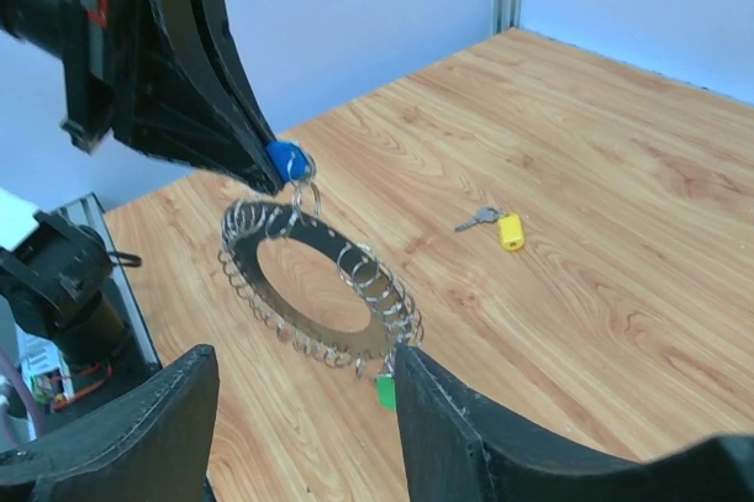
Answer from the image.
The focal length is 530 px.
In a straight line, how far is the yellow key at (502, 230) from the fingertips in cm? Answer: ~44.1cm
